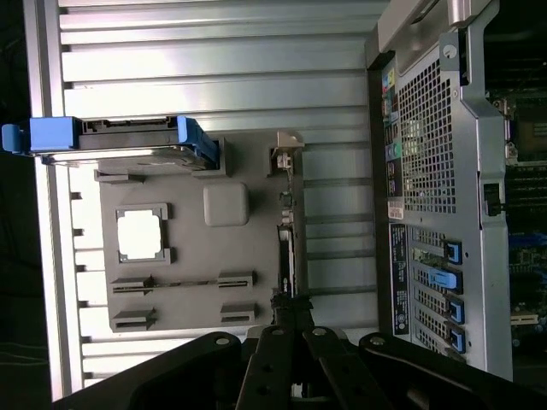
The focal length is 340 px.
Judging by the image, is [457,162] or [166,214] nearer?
[457,162]

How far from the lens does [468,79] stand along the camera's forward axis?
0.710 feet

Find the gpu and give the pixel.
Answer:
(288, 235)

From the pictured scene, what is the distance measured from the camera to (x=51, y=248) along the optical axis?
36.5 cm

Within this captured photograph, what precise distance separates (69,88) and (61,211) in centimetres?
13.6

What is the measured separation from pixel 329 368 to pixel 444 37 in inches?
8.69

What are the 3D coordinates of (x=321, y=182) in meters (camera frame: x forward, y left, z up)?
(0.369, -0.054, 0.029)

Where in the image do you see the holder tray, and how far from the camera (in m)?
(193, 295), 0.363 m

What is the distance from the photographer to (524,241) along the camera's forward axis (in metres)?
0.354

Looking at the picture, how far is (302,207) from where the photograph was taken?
0.366 meters

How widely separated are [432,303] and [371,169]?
14.8 cm

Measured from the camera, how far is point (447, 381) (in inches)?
3.25

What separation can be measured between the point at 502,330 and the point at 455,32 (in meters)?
0.190

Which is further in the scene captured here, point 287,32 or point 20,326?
point 20,326

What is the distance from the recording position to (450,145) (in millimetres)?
232

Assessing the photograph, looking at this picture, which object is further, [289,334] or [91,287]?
[91,287]

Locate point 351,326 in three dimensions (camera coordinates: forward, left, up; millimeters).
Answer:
(374, -88, -131)

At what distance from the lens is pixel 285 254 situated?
28.9cm

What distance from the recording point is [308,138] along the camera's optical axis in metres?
0.367
